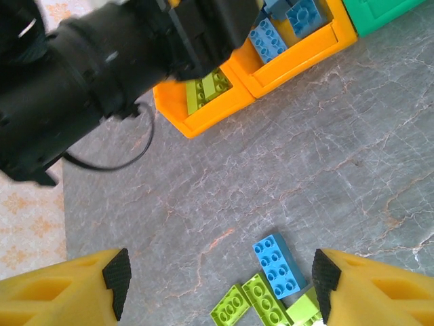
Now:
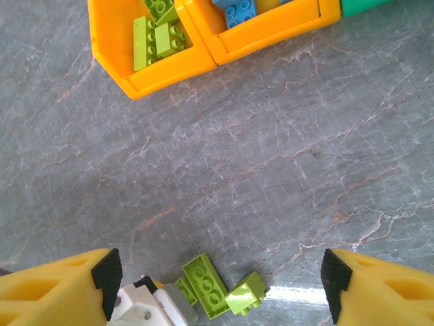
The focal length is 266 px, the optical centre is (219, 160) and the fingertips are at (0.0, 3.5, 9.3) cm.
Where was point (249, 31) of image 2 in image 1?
[278, 66]
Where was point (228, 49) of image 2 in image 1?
[263, 84]
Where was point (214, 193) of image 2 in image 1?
[267, 211]
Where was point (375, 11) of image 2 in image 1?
[392, 26]
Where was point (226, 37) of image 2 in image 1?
[259, 74]
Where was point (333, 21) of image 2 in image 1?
[352, 42]
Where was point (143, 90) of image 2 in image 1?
[197, 129]
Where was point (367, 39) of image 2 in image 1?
[390, 50]
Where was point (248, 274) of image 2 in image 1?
[308, 288]
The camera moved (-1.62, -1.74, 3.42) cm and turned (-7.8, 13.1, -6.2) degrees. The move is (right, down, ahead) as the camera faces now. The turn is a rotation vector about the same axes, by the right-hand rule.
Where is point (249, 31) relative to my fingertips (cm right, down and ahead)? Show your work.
Same point in image 1: (278, 66)
Lens distortion: small
With the camera's turn undone = (278, 66) rotated by (7.8, -13.1, 6.2) degrees = (230, 30)
Disparity in x = 230 - 249 = -19 px
Pixels from centre = 230 - 219 = 11 px
Depth = (focal length · move right - pixels from centre · move ahead) / disparity = (266 · (-1.62) - 11 · 3.42) / (-19) = (-430.92 - 37.62) / (-19) = -468.54 / (-19) = 24.7 cm
Right of the camera = (x - centre x) · depth / focal length = (249 - 219) · 24.7 / 266 = 2.8 cm
Down from the camera = (y - centre y) · depth / focal length = (31 - 160) · 24.7 / 266 = -12.0 cm
Offset = (right, down, depth) - fingertips = (2.8, -12.0, 24.7) - (0.0, 3.5, 9.3) = (2.8, -15.5, 15.4) cm
Between the fingers? no
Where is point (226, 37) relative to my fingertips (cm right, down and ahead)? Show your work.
Same point in image 1: (259, 74)
Lens distortion: small
With the camera's turn undone = (259, 74) rotated by (7.8, -13.1, 6.2) degrees = (210, 35)
Disparity in x = 210 - 226 = -16 px
Pixels from centre = 210 - 219 = -9 px
Depth = (focal length · move right - pixels from centre · move ahead) / disparity = (266 · (-1.62) - (-9) · 3.42) / (-16) = (-430.92 - (-30.78)) / (-16) = -400.14 / (-16) = 25.0 cm
Right of the camera = (x - centre x) · depth / focal length = (226 - 219) · 25.0 / 266 = 0.7 cm
Down from the camera = (y - centre y) · depth / focal length = (37 - 160) · 25.0 / 266 = -11.6 cm
Offset = (right, down, depth) - fingertips = (0.7, -11.6, 25.0) - (0.0, 3.5, 9.3) = (0.7, -15.1, 15.7) cm
Between the fingers? no
